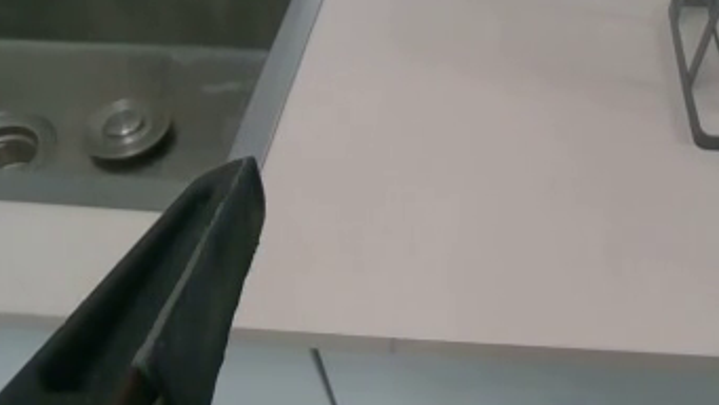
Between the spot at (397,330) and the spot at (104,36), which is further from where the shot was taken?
spot at (104,36)
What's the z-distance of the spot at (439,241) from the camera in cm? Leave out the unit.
33.9
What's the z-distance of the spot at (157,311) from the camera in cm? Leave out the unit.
9.3
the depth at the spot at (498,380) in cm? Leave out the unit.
35.6
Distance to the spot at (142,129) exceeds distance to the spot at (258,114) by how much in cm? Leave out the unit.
25.9
